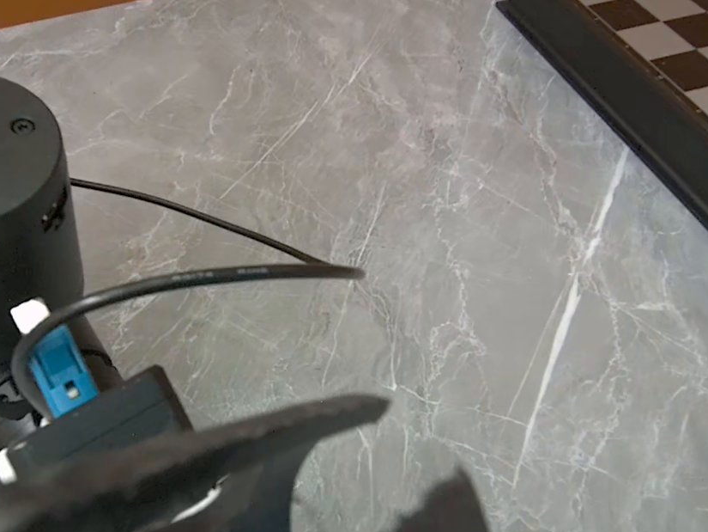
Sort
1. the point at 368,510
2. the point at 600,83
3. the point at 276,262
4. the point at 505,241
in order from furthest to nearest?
1. the point at 600,83
2. the point at 505,241
3. the point at 276,262
4. the point at 368,510

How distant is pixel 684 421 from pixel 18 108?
1.023ft

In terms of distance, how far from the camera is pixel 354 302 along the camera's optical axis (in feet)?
1.09

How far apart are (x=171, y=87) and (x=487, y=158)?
242 mm

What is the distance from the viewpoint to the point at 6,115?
0.510 feet

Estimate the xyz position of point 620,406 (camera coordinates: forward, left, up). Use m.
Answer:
(0.304, -0.129, -0.067)

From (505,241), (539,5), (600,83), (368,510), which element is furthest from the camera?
(539,5)

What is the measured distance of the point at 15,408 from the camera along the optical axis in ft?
0.56

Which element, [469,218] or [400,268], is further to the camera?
[469,218]

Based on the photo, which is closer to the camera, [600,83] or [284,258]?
[284,258]

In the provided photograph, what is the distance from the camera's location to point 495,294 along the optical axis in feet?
1.13

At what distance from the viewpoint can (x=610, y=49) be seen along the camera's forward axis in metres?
0.45

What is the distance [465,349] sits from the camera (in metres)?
0.32

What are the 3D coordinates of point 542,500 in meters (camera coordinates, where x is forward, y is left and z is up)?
(0.268, -0.084, -0.100)

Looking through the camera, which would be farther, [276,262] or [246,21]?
[246,21]

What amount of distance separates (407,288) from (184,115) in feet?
0.71

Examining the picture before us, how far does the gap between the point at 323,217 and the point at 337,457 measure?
155mm

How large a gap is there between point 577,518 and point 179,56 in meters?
0.42

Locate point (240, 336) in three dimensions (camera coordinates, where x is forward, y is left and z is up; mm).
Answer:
(312, 64, -37)

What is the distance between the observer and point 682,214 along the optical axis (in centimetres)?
39.8

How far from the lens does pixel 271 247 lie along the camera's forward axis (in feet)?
1.17

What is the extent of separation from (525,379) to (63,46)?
44.2 centimetres

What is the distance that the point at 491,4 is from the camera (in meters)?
0.55
